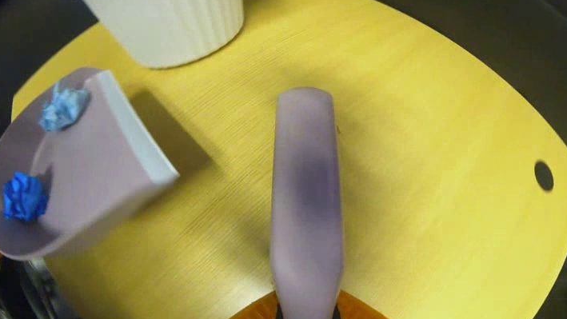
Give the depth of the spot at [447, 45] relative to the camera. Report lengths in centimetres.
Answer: The spot at [447, 45] appears at a camera distance of 24.8 centimeters.
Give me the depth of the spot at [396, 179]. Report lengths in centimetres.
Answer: The camera is separated from the spot at [396, 179] by 18.6 centimeters.
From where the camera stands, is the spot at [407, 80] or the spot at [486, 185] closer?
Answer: Between the spot at [407, 80] and the spot at [486, 185], the one that comes first in depth is the spot at [486, 185].
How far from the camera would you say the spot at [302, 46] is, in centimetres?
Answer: In this image, the depth of the spot at [302, 46] is roughly 23.5 centimeters.
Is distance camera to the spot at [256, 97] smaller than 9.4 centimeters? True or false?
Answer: False
